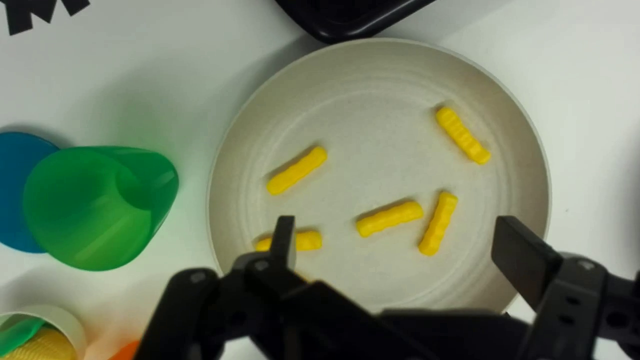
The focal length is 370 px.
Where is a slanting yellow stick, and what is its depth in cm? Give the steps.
Pixel: (389, 218)
Endpoints: (357, 229), (421, 207)
Span in pixels = sqrt((421 - 357)^2 + (229 - 207)^2) = 68 px
Physical span: about 5.4 cm
Distance from the camera = focal length * physical span / span in pixels = 370 * 5.4 / 68 = 29.4 cm
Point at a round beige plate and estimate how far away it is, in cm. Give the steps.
Pixel: (379, 125)
Endpoints: (227, 132), (547, 217)
Span in pixels = sqrt((547 - 227)^2 + (217 - 132)^2) = 331 px
Physical span: about 24.2 cm
Distance from the camera = focal length * physical span / span in pixels = 370 * 24.2 / 331 = 27.1 cm
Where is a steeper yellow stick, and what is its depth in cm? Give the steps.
Pixel: (438, 224)
Endpoints: (425, 254), (450, 193)
Span in pixels = sqrt((450 - 425)^2 + (254 - 193)^2) = 66 px
Physical span: about 5.3 cm
Distance from the camera = focal length * physical span / span in pixels = 370 * 5.3 / 66 = 29.7 cm
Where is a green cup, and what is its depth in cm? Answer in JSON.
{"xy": [95, 210], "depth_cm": 27.4}
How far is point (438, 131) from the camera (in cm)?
28.4
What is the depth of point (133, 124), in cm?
28.9
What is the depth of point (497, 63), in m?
0.281
